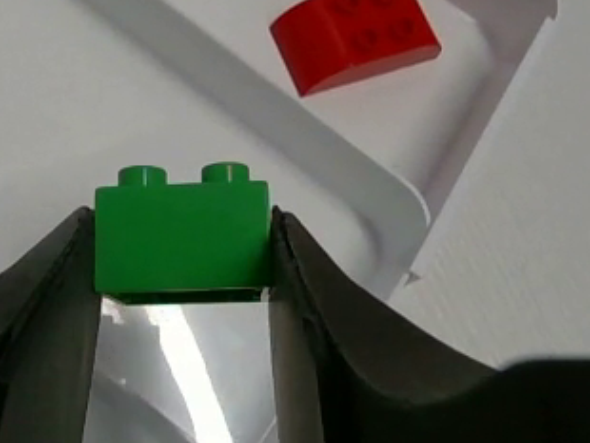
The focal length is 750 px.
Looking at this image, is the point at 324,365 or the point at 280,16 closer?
the point at 324,365

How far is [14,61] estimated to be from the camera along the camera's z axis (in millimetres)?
251

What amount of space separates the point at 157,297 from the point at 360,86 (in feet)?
0.566

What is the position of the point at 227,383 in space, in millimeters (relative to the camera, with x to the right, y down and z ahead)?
(-22, 52, 245)

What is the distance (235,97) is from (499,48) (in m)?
0.123

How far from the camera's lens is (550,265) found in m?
0.300

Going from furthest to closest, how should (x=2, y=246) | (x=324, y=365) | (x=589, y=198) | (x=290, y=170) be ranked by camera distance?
(x=589, y=198) → (x=290, y=170) → (x=2, y=246) → (x=324, y=365)

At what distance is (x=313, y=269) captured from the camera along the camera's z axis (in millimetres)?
114

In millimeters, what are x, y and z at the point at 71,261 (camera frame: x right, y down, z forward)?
(-35, 6, 115)

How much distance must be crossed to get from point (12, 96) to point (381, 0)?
0.462 feet

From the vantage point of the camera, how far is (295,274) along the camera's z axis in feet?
0.366

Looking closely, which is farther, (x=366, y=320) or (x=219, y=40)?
(x=219, y=40)

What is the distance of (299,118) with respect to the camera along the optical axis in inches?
9.72

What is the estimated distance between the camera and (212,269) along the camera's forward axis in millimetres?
132

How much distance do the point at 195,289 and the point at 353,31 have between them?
0.554ft

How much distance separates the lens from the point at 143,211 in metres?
0.133

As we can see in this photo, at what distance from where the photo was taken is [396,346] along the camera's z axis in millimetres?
86

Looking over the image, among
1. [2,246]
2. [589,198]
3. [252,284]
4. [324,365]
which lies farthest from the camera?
[589,198]

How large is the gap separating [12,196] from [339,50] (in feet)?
0.417

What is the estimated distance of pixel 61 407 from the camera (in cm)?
10.7

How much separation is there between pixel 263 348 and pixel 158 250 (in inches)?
4.93

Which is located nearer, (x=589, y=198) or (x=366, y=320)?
(x=366, y=320)

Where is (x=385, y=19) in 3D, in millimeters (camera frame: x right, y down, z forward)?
(34, -77, 282)
